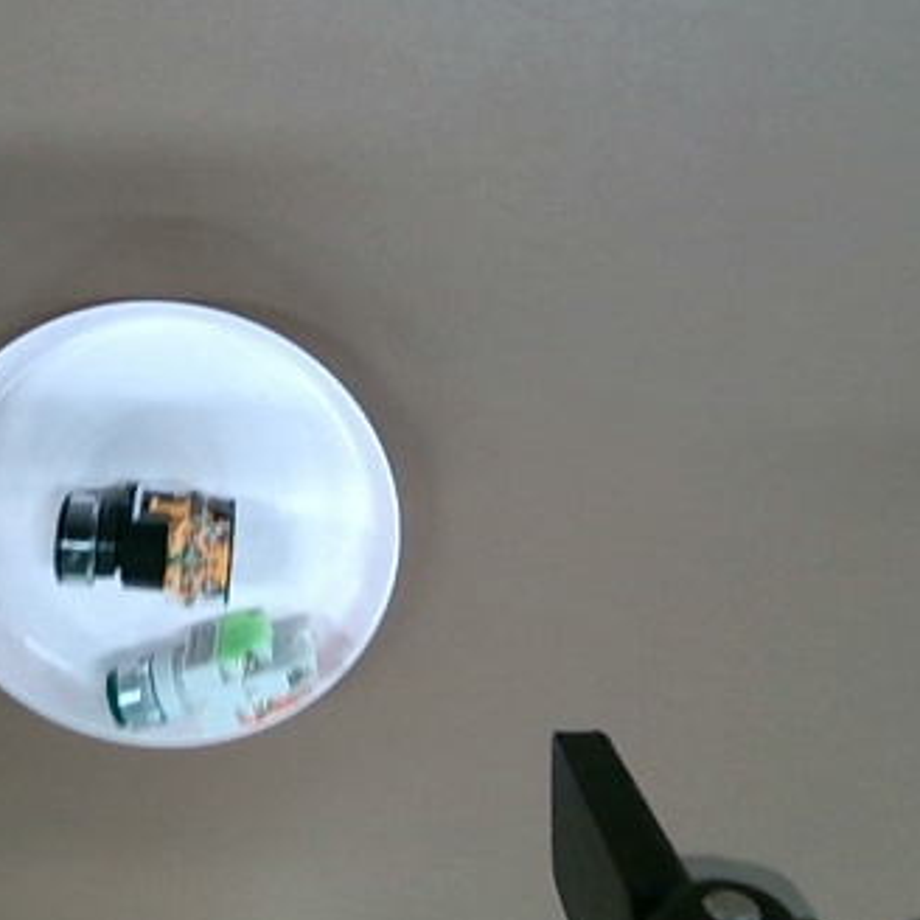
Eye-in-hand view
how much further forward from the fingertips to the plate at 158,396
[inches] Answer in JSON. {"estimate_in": 10.1}
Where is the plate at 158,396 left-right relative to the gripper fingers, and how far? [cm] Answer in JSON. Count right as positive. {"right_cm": -4.2}
